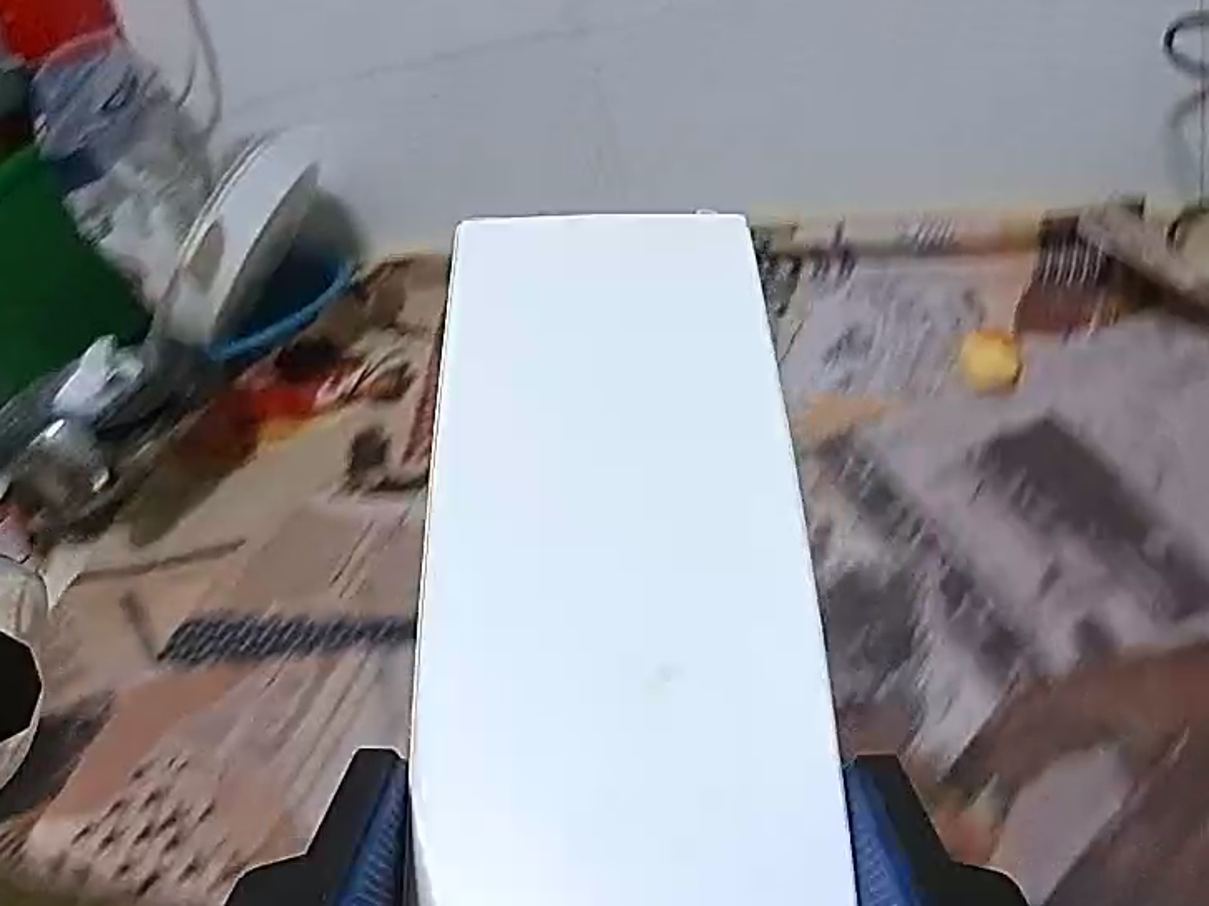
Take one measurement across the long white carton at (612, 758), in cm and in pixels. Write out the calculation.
Real size ≈ 5.0 cm
Edge pixels: (408, 762), (840, 754)
Size in the image = sqrt((840 - 408)^2 + (762 - 754)^2) = 432 px
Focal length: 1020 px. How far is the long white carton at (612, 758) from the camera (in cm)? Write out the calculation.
Depth = focal length * real size / size in the image = 1020 * 5.0 / 432 = 11.8 cm
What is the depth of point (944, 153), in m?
0.677
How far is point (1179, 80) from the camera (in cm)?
58.5
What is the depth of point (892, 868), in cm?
9.2
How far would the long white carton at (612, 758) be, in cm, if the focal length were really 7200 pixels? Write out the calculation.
Depth = focal length * real size / size in the image = 7200 * 5.0 / 432 = 83.3 cm
